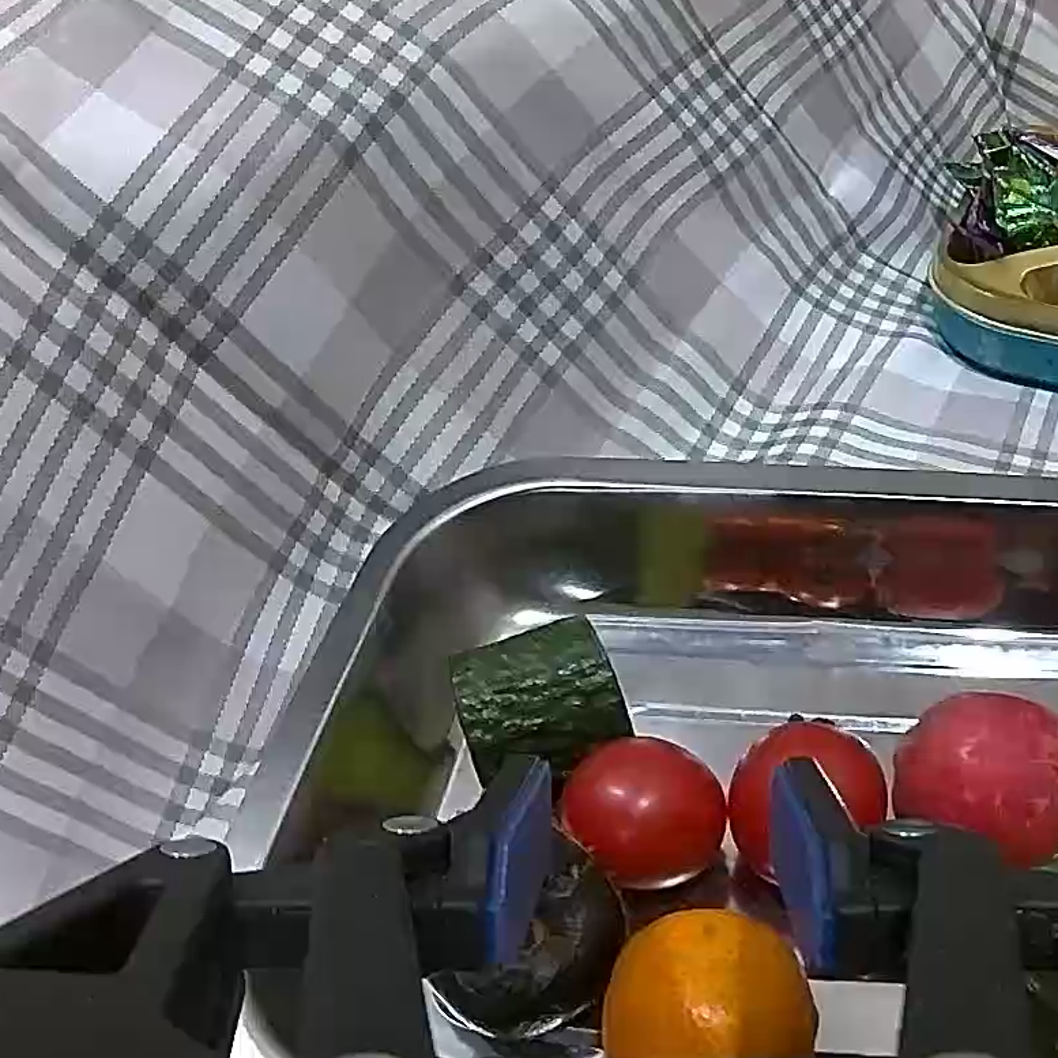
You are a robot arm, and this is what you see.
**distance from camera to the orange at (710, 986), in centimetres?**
15.2

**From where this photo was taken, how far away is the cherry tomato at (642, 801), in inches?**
7.8

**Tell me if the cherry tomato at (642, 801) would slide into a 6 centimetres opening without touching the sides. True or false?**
true

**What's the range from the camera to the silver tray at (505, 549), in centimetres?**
26.7

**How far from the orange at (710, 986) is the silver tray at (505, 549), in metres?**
0.144

